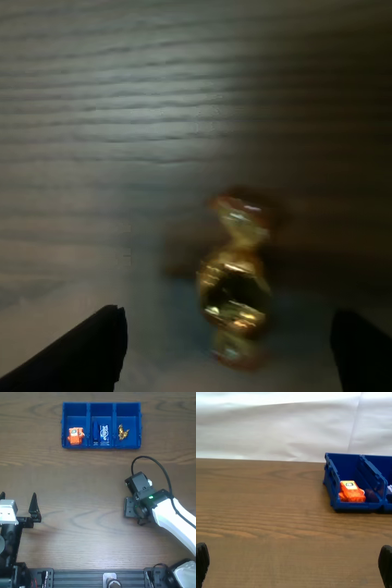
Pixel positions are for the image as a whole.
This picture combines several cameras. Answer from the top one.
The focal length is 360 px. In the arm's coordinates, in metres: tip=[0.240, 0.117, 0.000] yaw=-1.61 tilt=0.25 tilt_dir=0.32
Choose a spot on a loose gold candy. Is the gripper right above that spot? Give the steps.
Loose gold candy: at (234, 285)
Where the gripper would land: (236, 297)
Offset right in the picture: about 0.000 m
Offset up in the picture: about 0.003 m
Picture right, in the arm's axes = (cos(yaw), sin(yaw)) = (cos(-1.61), sin(-1.61)) = (-0.039, -0.999)
Picture up, in the arm's axes = (-sin(yaw), cos(yaw)) = (0.999, -0.039)
Move = offset right * picture right + offset up * picture up = 0.000 * (-0.039, -0.999) + 0.003 * (0.999, -0.039) = (0.003, 0.000) m
New position = tip + move = (0.240, 0.117) + (0.003, 0.000) = (0.243, 0.117) m
Distance to move = sqrt(0.003^2 + 0.000^2) = 0.003 m
Lined up (within 0.02 m)? 0.003 < 0.02, so yes
